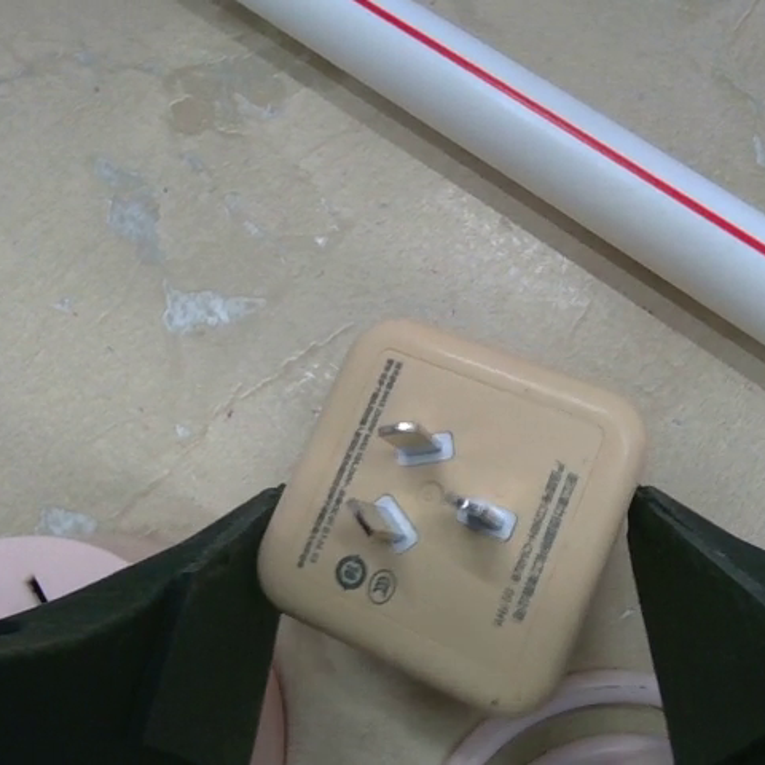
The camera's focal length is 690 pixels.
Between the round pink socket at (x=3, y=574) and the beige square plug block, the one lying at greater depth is the round pink socket.
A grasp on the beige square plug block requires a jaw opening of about 5 centimeters.
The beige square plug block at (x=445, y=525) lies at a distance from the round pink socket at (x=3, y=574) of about 11 centimeters.
